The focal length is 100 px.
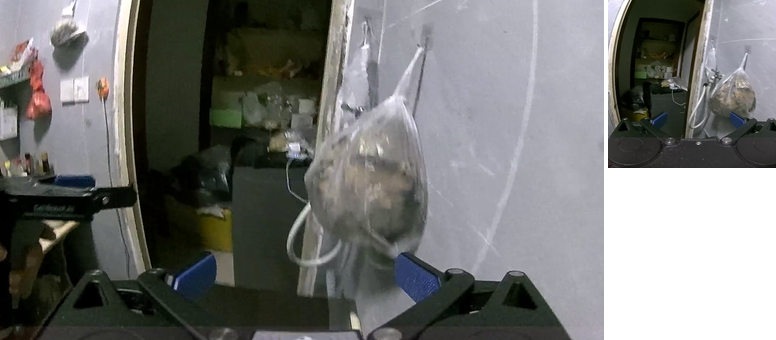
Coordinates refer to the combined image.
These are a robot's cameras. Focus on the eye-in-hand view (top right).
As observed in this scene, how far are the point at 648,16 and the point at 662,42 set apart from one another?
650 mm

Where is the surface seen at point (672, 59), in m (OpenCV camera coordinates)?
(-0.383, -0.497, 1.877)

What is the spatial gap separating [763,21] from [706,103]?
795 mm

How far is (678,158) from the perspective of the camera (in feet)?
0.133

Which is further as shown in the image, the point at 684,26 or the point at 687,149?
the point at 684,26

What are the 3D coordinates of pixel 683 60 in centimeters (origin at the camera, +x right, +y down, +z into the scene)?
(-15.8, -41.4, 170.3)

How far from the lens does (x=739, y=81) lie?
0.452 meters

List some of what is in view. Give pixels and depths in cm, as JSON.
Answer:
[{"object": "white hose", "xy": [694, 111], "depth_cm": 72.5}, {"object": "grey wall", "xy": [768, 64], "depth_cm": 37.6}, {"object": "doorway", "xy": [658, 77], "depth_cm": 179.5}]

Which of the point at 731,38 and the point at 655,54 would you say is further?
the point at 655,54

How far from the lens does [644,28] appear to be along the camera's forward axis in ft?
4.872

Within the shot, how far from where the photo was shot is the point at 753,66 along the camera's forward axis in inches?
18.34

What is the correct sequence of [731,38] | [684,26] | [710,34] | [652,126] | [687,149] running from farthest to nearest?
[684,26]
[710,34]
[731,38]
[652,126]
[687,149]

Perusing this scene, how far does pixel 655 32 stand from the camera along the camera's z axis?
5.248 feet

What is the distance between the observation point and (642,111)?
57.40 inches

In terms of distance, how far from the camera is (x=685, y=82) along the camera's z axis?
1427mm

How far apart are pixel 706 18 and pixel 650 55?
133.2 centimetres

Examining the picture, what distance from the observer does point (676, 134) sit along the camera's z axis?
4.297ft

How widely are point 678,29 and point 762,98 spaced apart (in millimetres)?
1907
